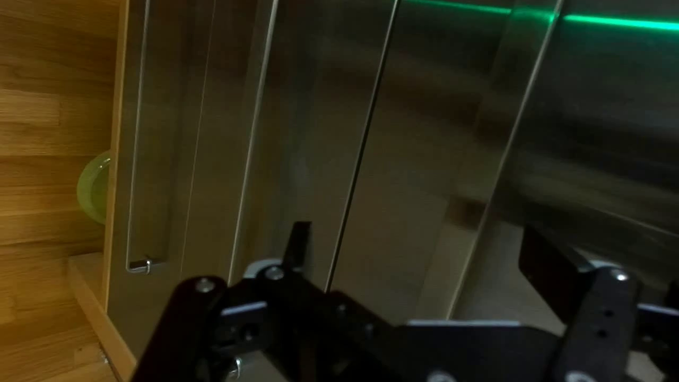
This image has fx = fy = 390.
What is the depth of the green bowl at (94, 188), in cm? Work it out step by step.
Real size ≈ 12.5 cm
Edge pixels: (90, 218), (94, 158)
Size in pixels = √((94 - 90)² + (218 - 158)²) = 60 px
Depth = focal length × real size / size in pixels = 390 × 12.5 / 60 = 81.2 cm
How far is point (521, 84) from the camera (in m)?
0.174
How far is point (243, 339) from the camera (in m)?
0.115
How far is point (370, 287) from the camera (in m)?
0.265
